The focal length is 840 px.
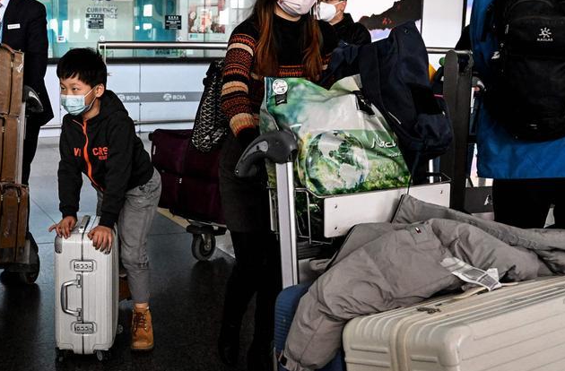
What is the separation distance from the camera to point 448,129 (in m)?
2.57

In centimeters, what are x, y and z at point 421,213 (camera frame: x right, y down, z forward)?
(40, 8, 244)

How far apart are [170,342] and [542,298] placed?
7.27 feet

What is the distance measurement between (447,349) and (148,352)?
2.21 metres

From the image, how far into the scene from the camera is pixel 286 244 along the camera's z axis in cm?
234

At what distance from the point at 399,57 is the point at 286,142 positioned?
18.5 inches

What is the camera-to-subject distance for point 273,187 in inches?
98.7

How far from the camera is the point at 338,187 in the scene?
94.3 inches

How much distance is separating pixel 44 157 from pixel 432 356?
355 inches

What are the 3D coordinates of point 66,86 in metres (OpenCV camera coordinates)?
(-0.89, -0.41, 3.45)

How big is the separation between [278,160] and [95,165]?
155 centimetres

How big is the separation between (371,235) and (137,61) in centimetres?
1045

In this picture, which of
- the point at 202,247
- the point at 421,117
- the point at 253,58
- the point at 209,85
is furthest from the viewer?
the point at 202,247

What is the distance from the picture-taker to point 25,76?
478cm

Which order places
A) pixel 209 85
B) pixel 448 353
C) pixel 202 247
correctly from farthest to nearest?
pixel 202 247 → pixel 209 85 → pixel 448 353

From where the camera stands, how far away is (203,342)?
381cm

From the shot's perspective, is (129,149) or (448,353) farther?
(129,149)

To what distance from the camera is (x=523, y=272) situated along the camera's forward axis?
7.18 ft

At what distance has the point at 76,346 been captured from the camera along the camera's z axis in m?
3.48

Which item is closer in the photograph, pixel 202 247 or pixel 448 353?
pixel 448 353

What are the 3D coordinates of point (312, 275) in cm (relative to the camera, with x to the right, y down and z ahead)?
(9, 27, 245)

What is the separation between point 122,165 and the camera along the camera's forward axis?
3529 mm
